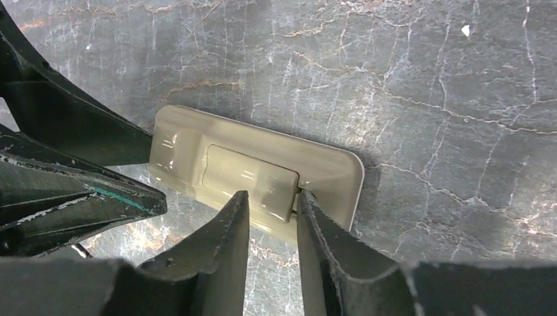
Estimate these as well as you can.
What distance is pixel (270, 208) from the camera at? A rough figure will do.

0.17 meters

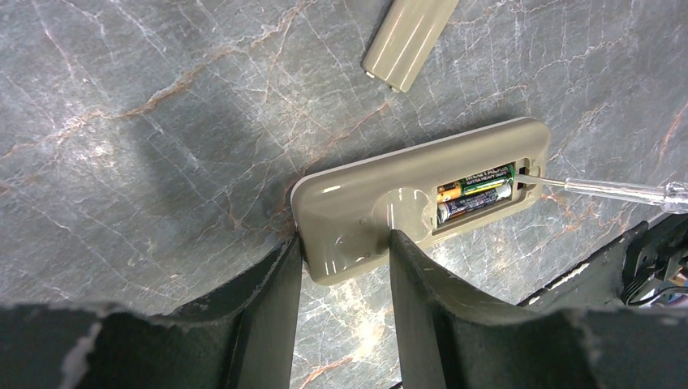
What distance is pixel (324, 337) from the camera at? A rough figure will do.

0.18 meters

